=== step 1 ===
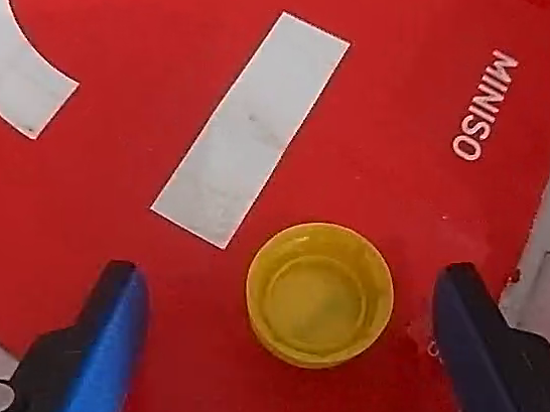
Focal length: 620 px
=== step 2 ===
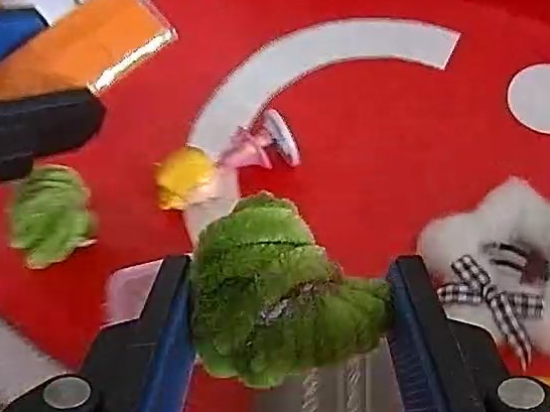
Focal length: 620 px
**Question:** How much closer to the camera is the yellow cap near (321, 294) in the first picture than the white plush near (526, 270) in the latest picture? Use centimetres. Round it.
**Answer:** 3 centimeters.

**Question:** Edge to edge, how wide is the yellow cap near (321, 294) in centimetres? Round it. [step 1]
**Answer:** 3 centimeters.

